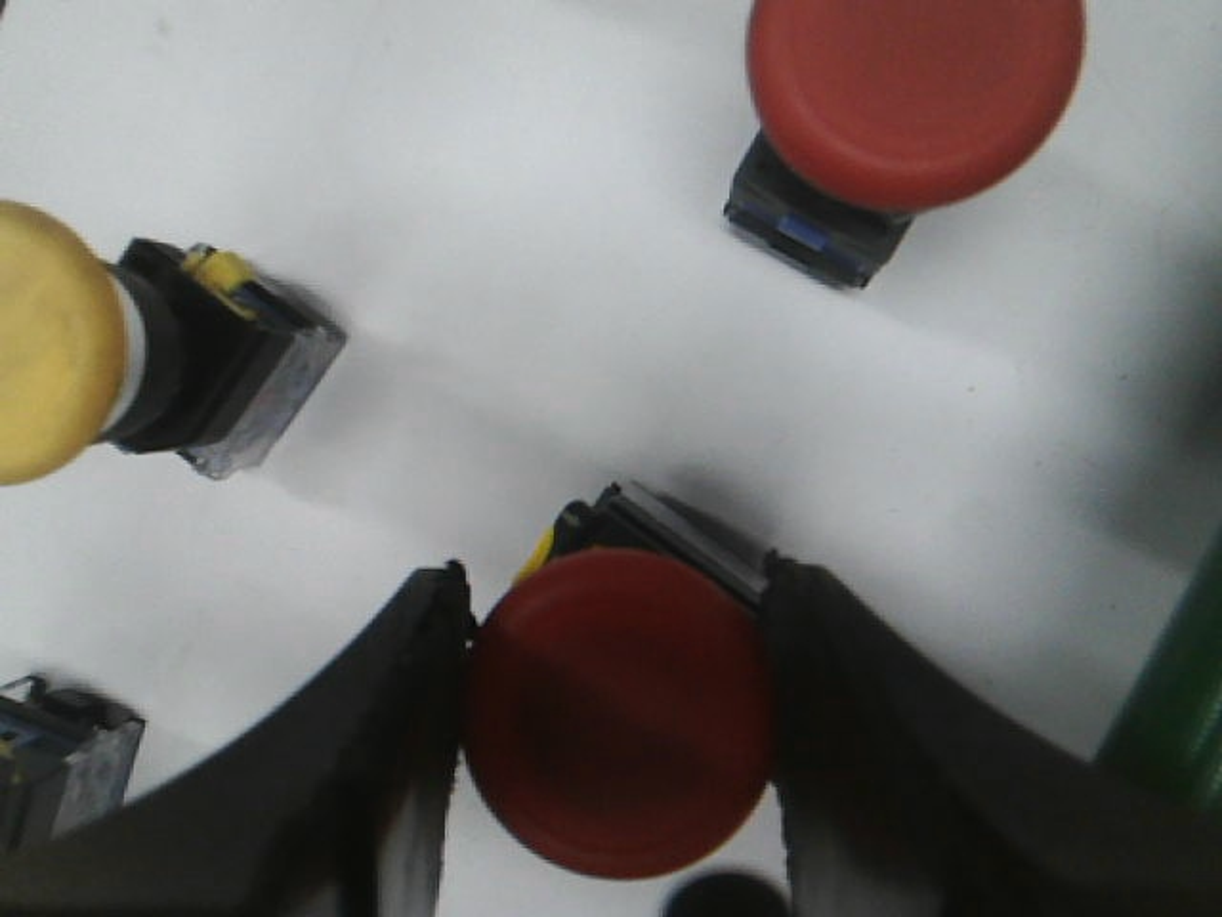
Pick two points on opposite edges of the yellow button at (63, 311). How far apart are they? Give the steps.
Actual span ~ 3.2 cm
Edges: (63, 226), (63, 465)
Span in the image = 465 - 226 = 239 px
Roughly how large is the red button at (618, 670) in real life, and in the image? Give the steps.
Actual span ~ 3.8 cm
Edges: (618, 551), (618, 877)
Span in the image = 877 - 551 = 326 px
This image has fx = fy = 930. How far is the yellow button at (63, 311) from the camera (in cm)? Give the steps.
Distance from the camera = focal length * actual span / span in the image = 930 * 3.2 / 239 = 12.5 cm
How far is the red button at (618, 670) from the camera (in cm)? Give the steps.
Distance from the camera = focal length * actual span / span in the image = 930 * 3.8 / 326 = 10.8 cm
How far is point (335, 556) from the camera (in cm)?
19.8
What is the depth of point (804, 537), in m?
0.188
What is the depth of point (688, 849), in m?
0.113
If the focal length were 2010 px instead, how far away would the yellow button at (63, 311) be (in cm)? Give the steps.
Distance from the camera = focal length * actual span / span in the image = 2010 * 3.2 / 239 = 26.9 cm
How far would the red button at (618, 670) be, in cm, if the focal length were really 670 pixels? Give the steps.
Distance from the camera = focal length * actual span / span in the image = 670 * 3.8 / 326 = 7.8 cm
